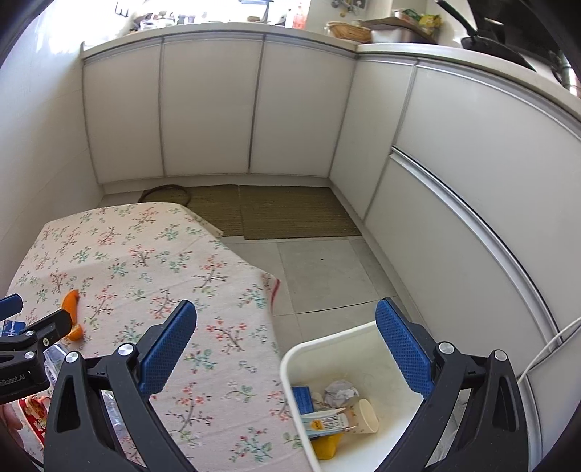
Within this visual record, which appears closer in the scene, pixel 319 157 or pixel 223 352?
pixel 223 352

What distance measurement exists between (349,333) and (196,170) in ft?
3.051

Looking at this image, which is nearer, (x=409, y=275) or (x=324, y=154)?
(x=409, y=275)

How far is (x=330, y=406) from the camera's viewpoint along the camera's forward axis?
1.259 ft

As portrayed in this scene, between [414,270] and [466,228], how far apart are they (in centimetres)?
21.6

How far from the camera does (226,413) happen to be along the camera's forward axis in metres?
0.193

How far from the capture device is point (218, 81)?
2.241ft

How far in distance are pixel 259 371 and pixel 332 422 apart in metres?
0.229

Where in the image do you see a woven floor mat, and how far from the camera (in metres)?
(286, 210), 0.966 metres

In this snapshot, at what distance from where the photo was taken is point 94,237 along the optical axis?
0.340m

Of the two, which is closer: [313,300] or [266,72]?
[313,300]

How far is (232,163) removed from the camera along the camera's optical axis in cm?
95.7

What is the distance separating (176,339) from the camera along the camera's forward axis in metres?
0.083

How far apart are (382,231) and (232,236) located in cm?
53.2

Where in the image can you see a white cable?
(552, 341)

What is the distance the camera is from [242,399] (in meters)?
0.211

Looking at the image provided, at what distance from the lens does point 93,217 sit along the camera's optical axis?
0.375 metres

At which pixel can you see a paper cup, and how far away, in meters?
(365,415), 0.333 meters

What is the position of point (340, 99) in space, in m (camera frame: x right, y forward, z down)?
(0.243, 0.831, -0.625)

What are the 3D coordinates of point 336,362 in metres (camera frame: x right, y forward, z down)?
(0.087, 0.339, 0.212)

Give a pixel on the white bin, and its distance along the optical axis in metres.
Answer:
(326, 348), 0.291 metres
